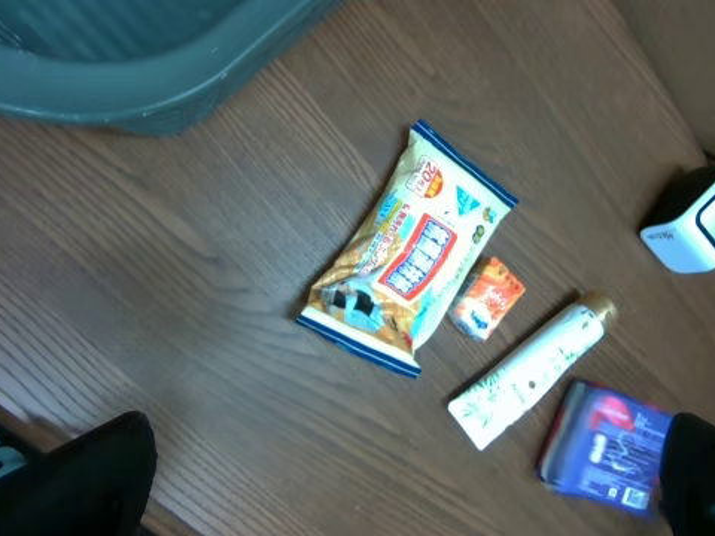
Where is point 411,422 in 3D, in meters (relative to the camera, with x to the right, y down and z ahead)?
(0.057, 0.159, 0.495)

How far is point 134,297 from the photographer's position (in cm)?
41.8

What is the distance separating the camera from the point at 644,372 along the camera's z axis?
1.926ft

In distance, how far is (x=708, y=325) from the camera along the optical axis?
24.35 inches

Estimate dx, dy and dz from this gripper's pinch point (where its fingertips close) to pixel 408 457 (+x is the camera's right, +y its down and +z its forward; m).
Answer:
(0.046, 0.162, 0.401)

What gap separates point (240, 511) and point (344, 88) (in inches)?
15.92

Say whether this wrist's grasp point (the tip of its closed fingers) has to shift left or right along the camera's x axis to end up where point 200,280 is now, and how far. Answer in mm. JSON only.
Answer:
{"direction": "left", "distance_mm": 143}

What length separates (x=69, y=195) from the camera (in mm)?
402

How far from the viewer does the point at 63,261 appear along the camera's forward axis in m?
0.403

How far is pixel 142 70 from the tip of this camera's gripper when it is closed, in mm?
134

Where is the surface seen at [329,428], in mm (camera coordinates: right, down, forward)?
(-26, 155, 470)

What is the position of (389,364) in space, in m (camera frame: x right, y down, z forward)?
(0.031, 0.091, 0.456)

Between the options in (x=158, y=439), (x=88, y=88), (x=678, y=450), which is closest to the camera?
(x=678, y=450)

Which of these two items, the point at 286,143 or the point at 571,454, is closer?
the point at 286,143

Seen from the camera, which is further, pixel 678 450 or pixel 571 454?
pixel 571 454

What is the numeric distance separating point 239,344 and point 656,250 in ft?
1.669

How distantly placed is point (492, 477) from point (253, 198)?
0.390 metres

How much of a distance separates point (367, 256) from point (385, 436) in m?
0.188

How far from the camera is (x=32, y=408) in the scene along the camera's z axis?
1.312 ft

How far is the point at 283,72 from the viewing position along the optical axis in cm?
44.7

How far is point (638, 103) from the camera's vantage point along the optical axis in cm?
57.1

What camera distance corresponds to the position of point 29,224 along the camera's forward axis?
1.296 feet

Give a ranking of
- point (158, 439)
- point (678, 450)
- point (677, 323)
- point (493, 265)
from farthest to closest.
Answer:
1. point (677, 323)
2. point (493, 265)
3. point (158, 439)
4. point (678, 450)

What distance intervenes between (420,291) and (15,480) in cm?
40.5

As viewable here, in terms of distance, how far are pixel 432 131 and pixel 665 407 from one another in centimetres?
47.7

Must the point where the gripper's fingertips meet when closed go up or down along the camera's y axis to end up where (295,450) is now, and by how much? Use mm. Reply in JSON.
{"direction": "down", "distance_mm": 138}
